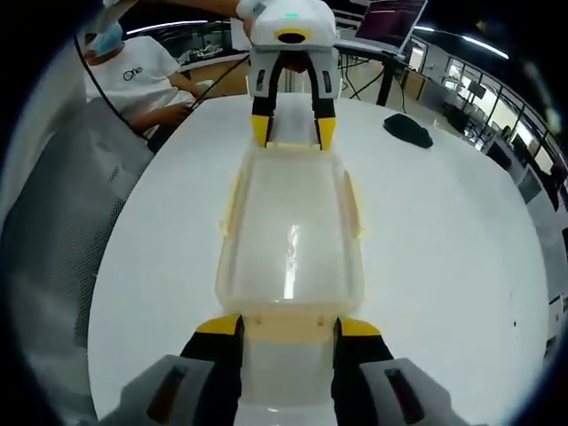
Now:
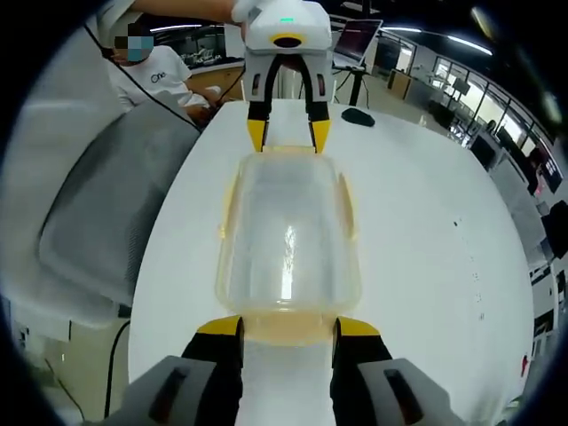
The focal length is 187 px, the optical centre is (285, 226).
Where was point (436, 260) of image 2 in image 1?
out of view
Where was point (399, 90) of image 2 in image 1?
[413, 90]
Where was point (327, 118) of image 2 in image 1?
moved
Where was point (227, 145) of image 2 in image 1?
[178, 189]
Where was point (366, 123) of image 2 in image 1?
[421, 143]
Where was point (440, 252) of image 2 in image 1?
out of view
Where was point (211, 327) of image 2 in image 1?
on the gripper
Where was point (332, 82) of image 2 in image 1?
moved
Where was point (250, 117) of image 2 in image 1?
moved
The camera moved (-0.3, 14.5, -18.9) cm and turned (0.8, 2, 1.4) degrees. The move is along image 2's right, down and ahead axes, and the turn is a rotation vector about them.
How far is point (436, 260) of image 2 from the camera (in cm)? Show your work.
Match in image 1: out of view, so can't triangulate
Depth by eye ≈ 24.0 cm
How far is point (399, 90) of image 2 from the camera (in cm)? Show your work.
Match in image 1: (413, 90)
Lens distortion: too large to triangulate
Depth by eye ≈ 295.3 cm
